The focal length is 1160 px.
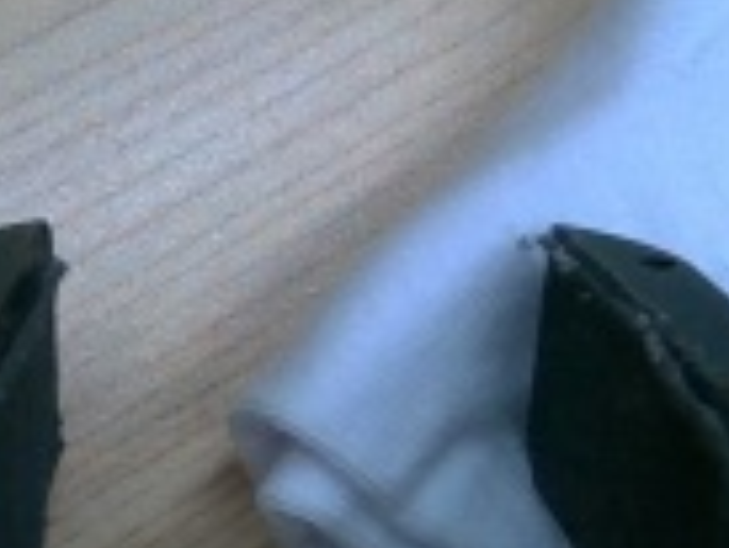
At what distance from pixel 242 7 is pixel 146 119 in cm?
1.9

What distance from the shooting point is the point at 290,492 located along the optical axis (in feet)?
0.29

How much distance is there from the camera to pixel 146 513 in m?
0.11

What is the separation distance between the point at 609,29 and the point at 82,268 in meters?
0.06

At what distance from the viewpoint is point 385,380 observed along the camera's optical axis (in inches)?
3.54

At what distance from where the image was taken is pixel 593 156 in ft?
0.33

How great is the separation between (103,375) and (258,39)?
0.04 m

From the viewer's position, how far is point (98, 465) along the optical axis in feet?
0.36

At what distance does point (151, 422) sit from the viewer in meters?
0.11

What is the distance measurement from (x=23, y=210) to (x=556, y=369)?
5.6 cm

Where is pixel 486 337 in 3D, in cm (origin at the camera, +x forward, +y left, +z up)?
(9.5, -0.9, -0.5)

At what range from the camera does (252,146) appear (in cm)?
12.6

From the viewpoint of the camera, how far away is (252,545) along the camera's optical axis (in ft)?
0.36

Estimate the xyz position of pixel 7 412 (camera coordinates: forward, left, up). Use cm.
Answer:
(7.4, 2.4, -0.9)

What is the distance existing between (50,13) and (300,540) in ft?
0.21

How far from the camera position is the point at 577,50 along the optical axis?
0.362 feet

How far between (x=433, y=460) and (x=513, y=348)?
0.01 meters

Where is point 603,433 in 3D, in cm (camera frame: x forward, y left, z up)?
(8.5, -1.6, -1.1)
